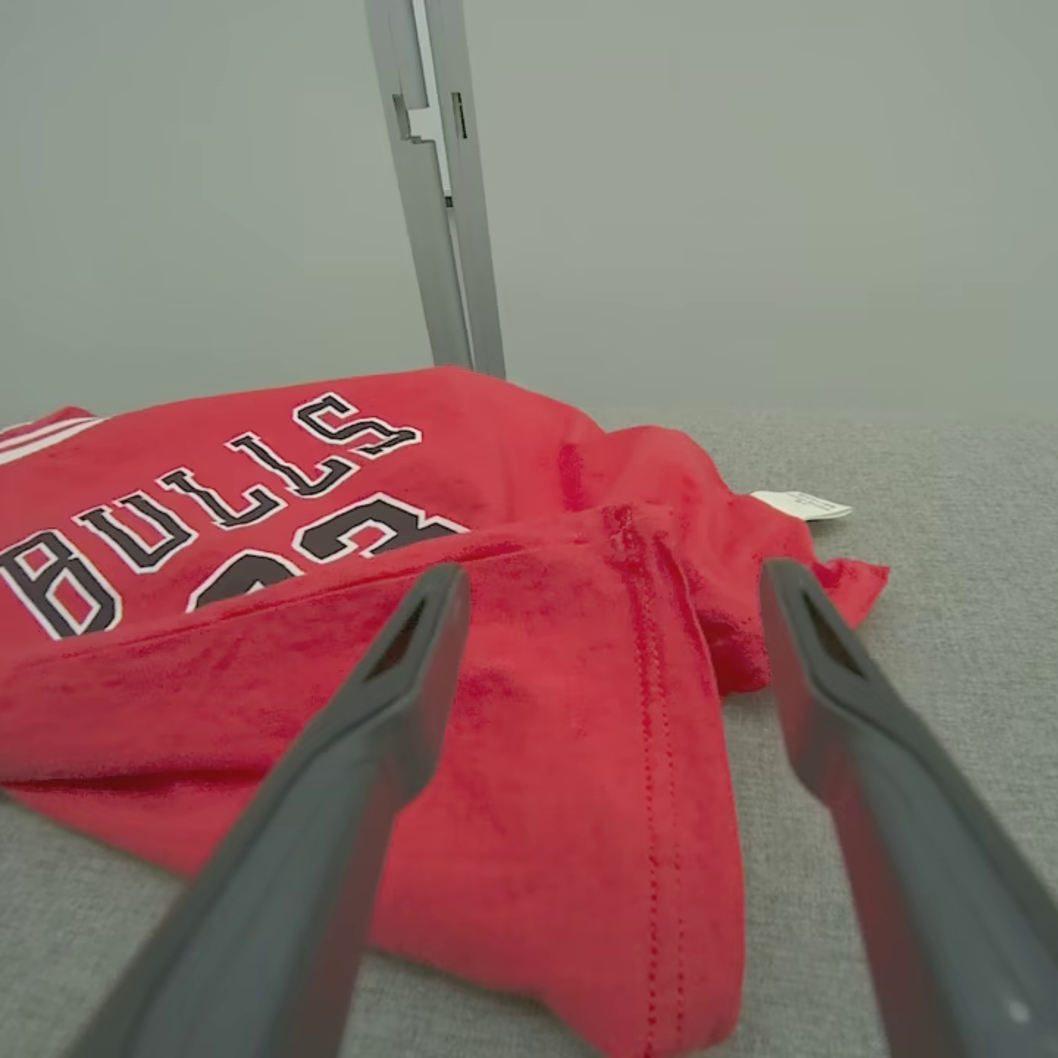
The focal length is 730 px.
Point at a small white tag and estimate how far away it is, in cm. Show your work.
Pixel: (811, 509)
Edges: (755, 491), (838, 517)
Span in the image = sqrt((838 - 755)^2 + (517 - 491)^2) = 87 px
Actual span: about 3.3 cm
Depth = focal length * actual span / span in the image = 730 * 3.3 / 87 = 27.7 cm
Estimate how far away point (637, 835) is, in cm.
14.7
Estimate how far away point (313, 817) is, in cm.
6.8
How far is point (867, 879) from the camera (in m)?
0.070
